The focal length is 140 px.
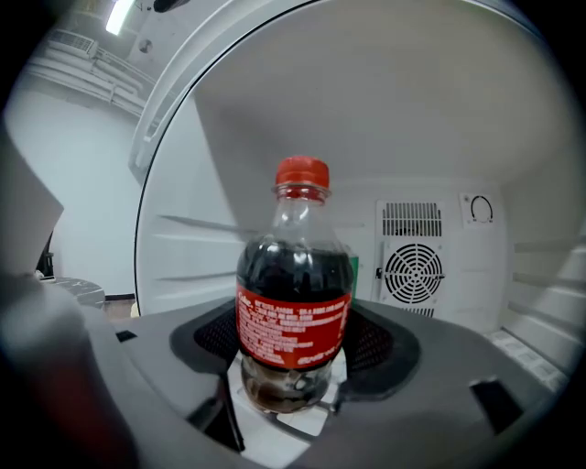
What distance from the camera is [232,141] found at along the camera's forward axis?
0.330 ft

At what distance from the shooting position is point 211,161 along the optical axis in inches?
3.58

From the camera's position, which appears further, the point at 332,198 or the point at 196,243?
the point at 332,198

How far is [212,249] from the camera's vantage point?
0.097 metres

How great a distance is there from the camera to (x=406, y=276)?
148 millimetres

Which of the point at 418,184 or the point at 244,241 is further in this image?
the point at 418,184

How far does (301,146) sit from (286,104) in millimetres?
46

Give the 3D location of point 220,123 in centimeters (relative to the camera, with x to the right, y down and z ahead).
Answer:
(-6.1, -9.0, 9.0)

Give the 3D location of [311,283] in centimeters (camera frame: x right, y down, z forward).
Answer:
(0.7, 2.0, 5.0)

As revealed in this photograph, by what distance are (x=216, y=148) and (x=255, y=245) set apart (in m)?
0.089

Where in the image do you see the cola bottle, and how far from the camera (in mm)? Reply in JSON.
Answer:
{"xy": [296, 274], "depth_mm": 51}

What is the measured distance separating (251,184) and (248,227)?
0.040 meters

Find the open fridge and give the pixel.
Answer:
(440,137)

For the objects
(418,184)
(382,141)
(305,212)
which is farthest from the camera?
(418,184)

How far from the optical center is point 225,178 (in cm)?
10.1

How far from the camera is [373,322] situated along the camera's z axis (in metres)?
0.049

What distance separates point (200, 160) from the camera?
84mm

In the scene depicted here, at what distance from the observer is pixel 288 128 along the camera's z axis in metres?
0.107

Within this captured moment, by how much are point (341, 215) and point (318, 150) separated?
0.359 ft
